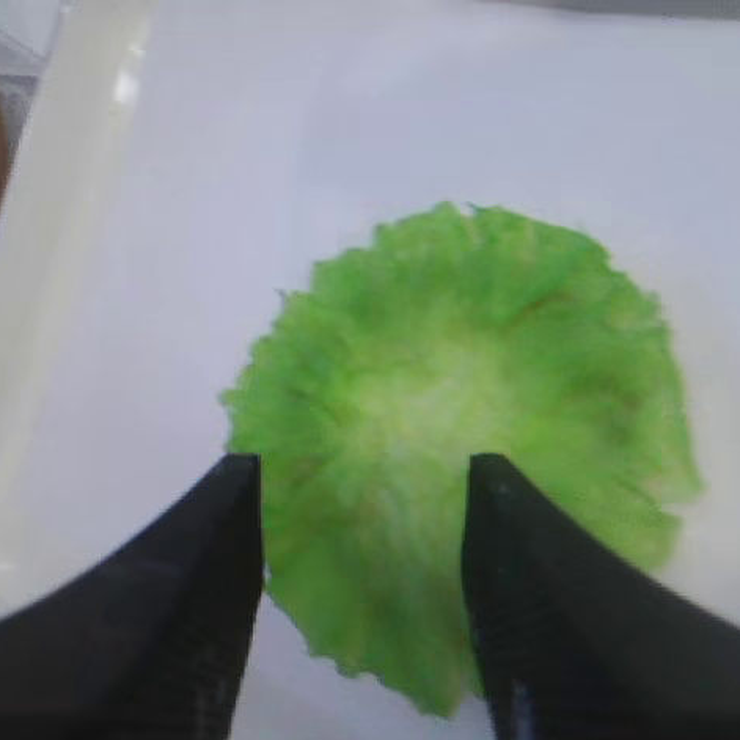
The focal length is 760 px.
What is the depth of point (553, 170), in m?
0.20
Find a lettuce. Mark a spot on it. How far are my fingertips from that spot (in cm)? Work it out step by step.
Where the fingertips would meet: pixel (361, 510), depth ≈ 12.2 cm
Lettuce: pixel (483, 330), depth ≈ 18.2 cm
Forward = object depth − fingertip depth = 18.2 − 12.2 = 6.0 cm
Right of the fingertips ≈ 2.9 cm
Down from the fingertips ≈ -3.1 cm
Straight-line distance = √(forward² + right² + down²) = √(6.0² + 2.9² + (-3.1)²) = 7.3 cm
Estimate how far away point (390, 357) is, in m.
0.19
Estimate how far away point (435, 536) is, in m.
0.18
